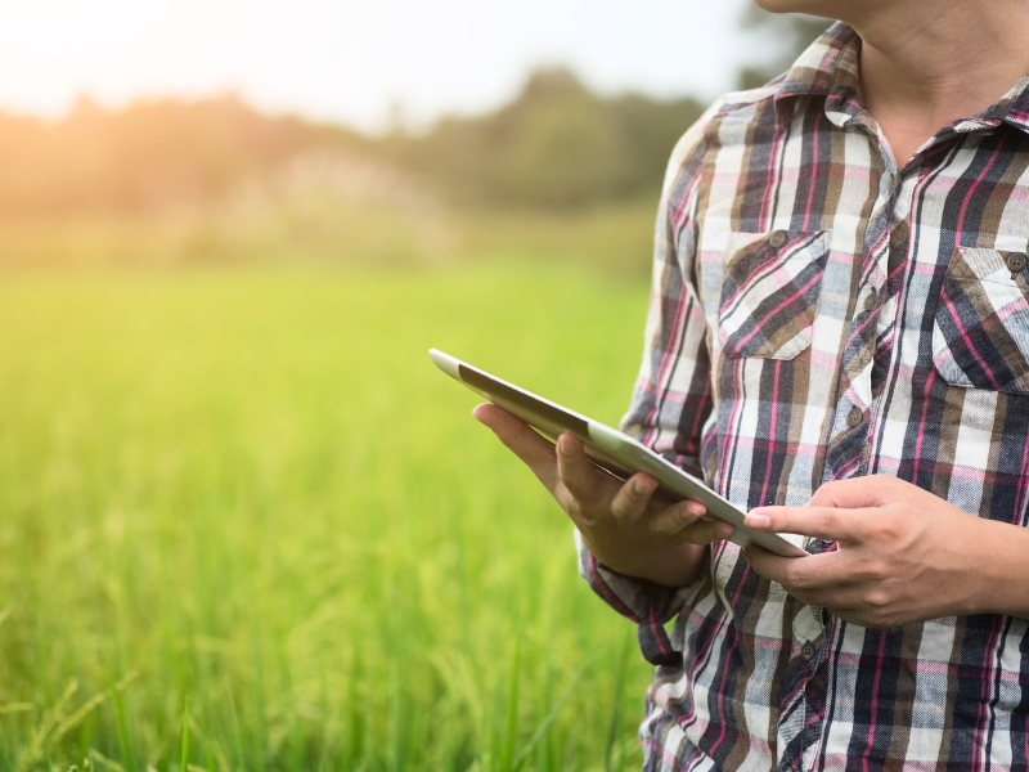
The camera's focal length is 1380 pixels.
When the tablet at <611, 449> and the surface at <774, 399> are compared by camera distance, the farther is the surface at <774, 399>.
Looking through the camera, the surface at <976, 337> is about 80.4 centimeters away.
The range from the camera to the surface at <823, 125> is 89.8 centimeters.
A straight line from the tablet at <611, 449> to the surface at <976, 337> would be 24.9 centimeters long.
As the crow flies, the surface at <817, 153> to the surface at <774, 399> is 16.3 centimeters.
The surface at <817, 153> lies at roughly 88.8 centimeters from the camera.
